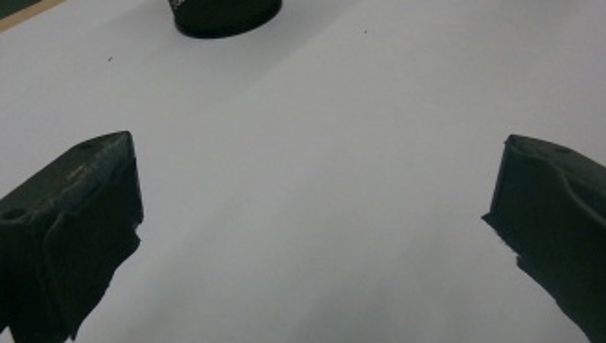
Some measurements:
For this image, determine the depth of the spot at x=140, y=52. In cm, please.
Close to 27.4 centimetres.

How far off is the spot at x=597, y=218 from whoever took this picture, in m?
Approximately 0.069 metres.

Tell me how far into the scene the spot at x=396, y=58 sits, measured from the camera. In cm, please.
I'd estimate 22.9 centimetres.

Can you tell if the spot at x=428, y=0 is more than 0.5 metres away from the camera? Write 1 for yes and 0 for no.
0

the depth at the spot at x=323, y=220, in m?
About 0.157 metres.

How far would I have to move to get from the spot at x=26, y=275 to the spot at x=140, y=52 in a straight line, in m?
approx 0.244 metres

